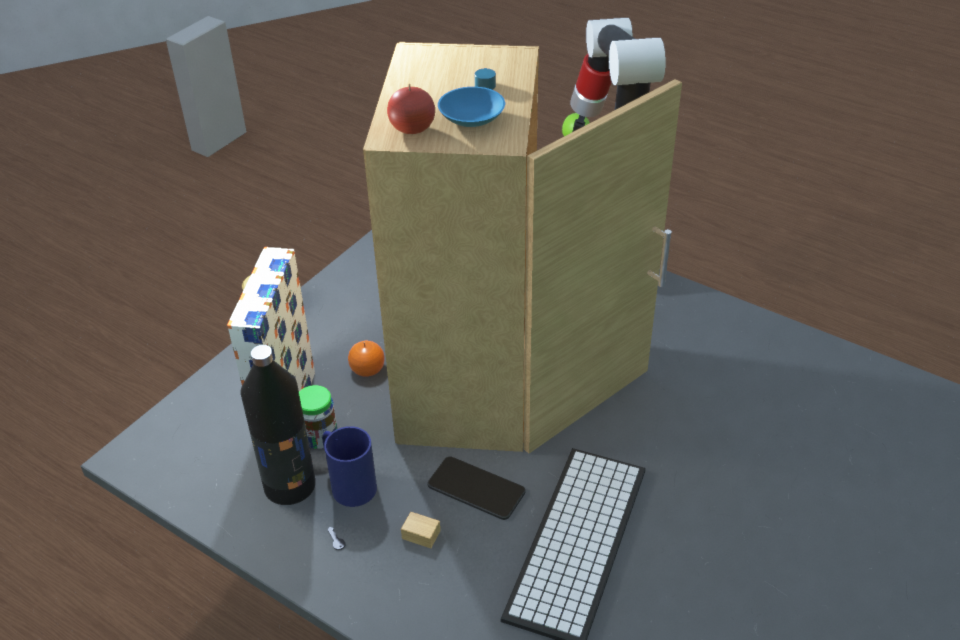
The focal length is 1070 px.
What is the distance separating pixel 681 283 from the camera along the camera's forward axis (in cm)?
219.3

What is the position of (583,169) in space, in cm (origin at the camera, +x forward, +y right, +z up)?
(154.3, 14.9, 21.6)

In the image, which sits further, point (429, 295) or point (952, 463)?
point (952, 463)

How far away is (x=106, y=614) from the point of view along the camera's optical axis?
2.520 metres

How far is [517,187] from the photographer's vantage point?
1.495m

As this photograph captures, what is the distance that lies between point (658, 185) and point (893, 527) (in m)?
0.670

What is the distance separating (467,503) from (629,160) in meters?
0.619

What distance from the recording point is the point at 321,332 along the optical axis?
6.904 feet

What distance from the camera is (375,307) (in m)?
2.156

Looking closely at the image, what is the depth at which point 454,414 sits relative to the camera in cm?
182.0

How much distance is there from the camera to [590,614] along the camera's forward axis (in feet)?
5.278

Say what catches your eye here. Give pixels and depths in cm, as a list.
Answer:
- jar (317, 414): 182.1 cm
- bowl (471, 106): 155.2 cm

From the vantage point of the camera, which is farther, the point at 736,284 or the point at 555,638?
the point at 736,284

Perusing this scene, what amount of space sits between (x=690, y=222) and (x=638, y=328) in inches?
70.50

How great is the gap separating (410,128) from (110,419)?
1.850m

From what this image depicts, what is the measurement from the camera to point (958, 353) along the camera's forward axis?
3113 millimetres

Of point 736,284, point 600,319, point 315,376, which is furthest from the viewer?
point 736,284

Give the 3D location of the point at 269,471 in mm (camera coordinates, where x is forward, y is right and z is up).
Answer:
(1736, -340, -245)
